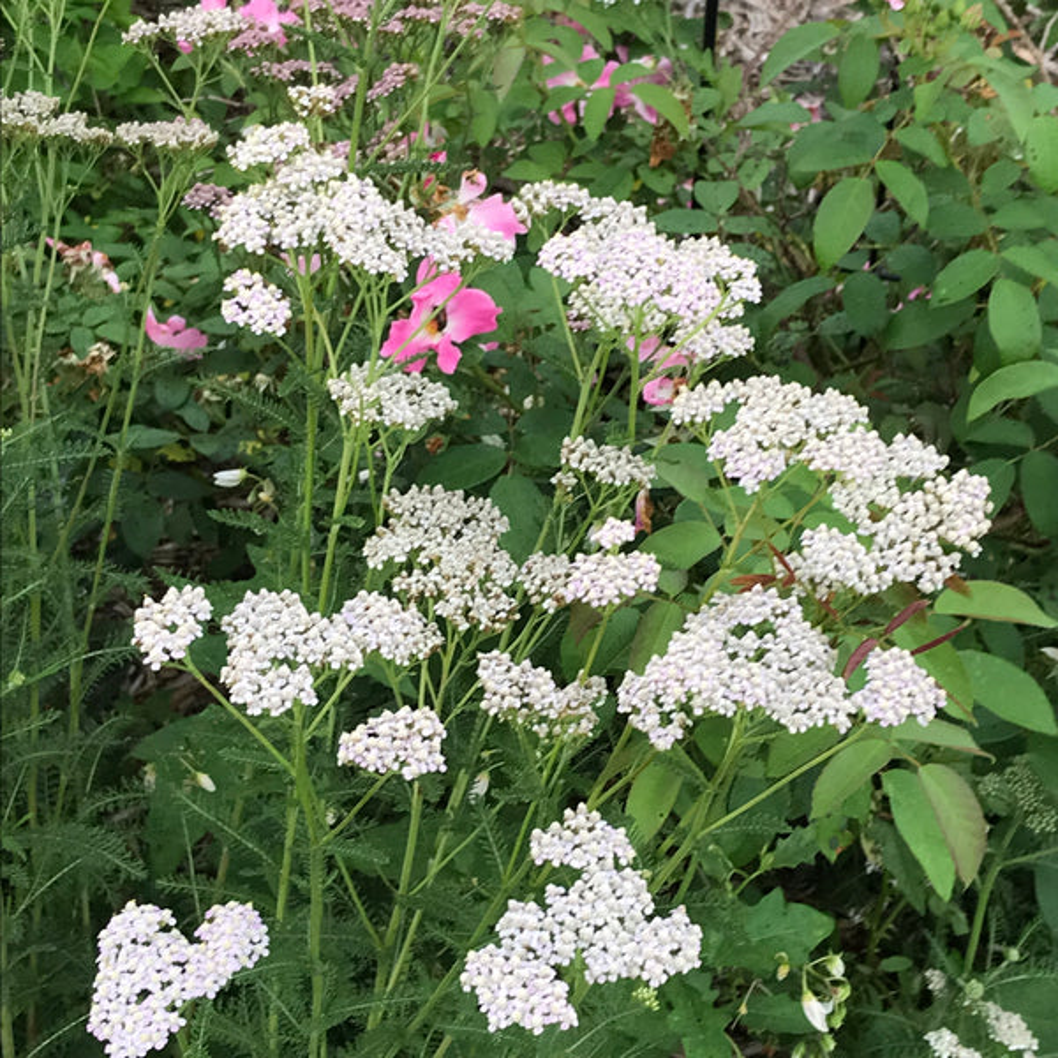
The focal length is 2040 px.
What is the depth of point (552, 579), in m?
0.676
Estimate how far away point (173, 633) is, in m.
0.624
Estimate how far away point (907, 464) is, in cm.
65.0
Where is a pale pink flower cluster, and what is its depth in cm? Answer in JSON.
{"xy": [859, 485], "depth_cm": 64.9}
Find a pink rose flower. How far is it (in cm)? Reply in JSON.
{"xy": [439, 321], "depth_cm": 87.6}
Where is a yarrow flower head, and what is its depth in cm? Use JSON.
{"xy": [577, 930], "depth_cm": 59.9}
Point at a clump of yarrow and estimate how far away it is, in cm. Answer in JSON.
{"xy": [766, 674], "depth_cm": 60.9}
